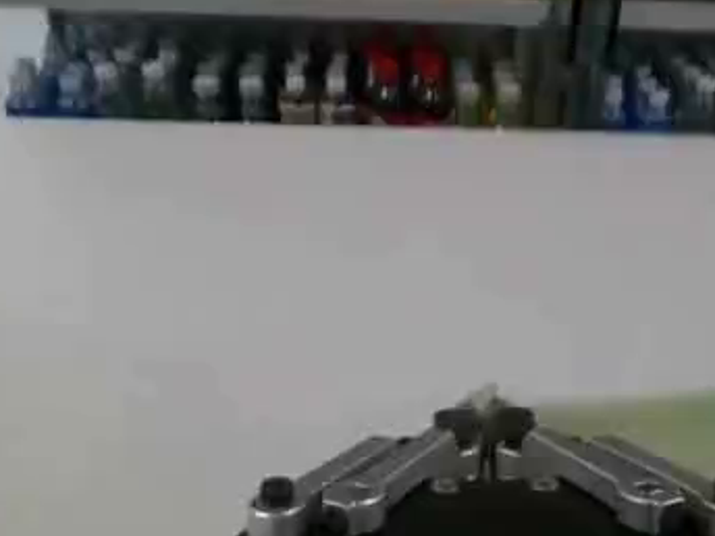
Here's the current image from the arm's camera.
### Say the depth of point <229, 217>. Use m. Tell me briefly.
Point <229, 217> sits 0.345 m from the camera.

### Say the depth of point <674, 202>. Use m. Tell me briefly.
Point <674, 202> sits 0.356 m from the camera.

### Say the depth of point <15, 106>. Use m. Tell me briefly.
Point <15, 106> sits 1.143 m from the camera.

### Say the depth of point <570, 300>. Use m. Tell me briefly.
Point <570, 300> sits 0.287 m from the camera.

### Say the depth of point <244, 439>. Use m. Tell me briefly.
Point <244, 439> sits 0.227 m from the camera.

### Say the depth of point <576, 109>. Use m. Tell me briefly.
Point <576, 109> sits 1.068 m from the camera.

